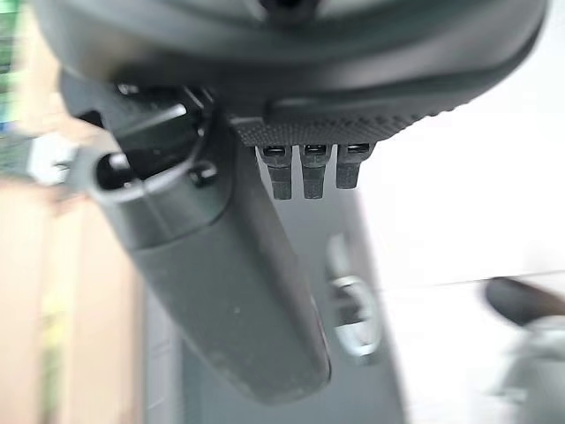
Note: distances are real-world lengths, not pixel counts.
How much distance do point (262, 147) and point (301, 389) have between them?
101mm

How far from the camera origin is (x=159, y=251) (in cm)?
6.2

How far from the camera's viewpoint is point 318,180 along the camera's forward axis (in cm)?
15.7

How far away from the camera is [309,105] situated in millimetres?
52

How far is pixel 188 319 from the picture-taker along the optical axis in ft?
0.25

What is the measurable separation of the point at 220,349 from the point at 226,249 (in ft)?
0.14

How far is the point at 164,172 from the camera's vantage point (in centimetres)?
5.5

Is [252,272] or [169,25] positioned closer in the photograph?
[169,25]

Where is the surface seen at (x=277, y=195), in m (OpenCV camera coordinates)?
(-0.001, -0.015, 0.161)

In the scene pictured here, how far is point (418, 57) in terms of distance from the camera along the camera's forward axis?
4.6 centimetres

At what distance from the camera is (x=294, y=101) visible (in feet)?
0.17

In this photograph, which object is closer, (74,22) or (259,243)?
(74,22)

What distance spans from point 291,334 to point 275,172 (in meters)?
0.08

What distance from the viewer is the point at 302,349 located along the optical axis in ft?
0.32

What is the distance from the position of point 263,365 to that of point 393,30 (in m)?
0.10

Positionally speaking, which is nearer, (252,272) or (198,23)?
(198,23)

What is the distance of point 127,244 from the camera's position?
0.06m

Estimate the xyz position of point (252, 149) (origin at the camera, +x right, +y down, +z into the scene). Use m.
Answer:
(-0.007, -0.020, 0.074)

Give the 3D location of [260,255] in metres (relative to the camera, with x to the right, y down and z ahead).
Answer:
(-0.005, 0.010, 0.071)

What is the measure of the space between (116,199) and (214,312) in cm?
4.1

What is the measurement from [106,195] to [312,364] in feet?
0.32
